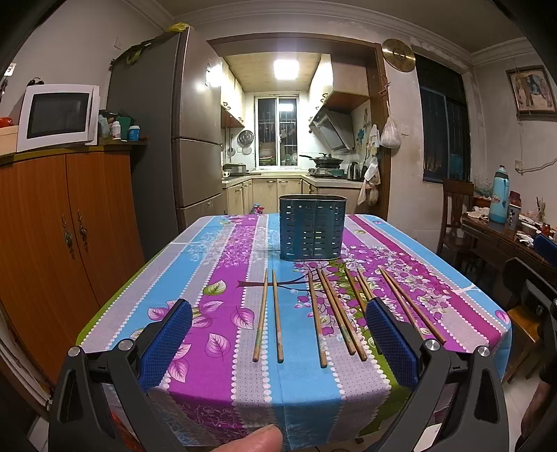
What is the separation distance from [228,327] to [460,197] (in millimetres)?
2248

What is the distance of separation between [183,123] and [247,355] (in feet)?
3.40

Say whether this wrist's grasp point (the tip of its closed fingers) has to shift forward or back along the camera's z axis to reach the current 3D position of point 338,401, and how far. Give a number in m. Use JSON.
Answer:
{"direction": "forward", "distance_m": 0.040}

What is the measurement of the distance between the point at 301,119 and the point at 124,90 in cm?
317.5

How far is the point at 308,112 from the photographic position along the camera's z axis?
10.751 feet

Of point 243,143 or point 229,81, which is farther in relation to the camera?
point 243,143

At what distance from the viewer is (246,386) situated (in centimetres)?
19.3

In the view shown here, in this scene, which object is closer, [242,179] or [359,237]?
[359,237]

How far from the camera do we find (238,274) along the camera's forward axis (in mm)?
430

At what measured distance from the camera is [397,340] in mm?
74

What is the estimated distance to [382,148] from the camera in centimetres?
148.7

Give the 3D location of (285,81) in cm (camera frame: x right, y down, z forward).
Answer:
(11.7, -243.1, 271.4)

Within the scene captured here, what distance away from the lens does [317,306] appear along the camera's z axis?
13.01 inches

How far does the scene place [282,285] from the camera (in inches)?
15.41

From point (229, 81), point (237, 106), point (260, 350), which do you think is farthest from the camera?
point (237, 106)

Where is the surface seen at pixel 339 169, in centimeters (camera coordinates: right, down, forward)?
(74.7, -82.1, 243.6)

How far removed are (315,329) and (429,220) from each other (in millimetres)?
1955

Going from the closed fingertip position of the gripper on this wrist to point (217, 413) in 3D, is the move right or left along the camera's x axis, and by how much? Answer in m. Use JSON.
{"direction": "left", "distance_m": 0.068}

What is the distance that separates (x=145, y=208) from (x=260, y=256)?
84.7 cm

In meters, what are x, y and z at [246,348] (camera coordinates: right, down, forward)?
(-0.040, 0.144, 0.248)

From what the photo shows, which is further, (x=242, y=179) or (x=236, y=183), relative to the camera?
(x=242, y=179)

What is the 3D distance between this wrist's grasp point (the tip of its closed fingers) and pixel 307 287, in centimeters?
26.6

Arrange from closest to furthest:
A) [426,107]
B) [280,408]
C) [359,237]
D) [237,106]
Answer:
[280,408] < [359,237] < [426,107] < [237,106]

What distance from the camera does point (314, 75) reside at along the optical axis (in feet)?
7.70

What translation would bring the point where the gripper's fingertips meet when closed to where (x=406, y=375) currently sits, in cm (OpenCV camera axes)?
(5.1, 1.9, -7.1)

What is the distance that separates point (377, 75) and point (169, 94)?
160.4 centimetres

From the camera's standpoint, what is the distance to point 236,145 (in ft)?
11.38
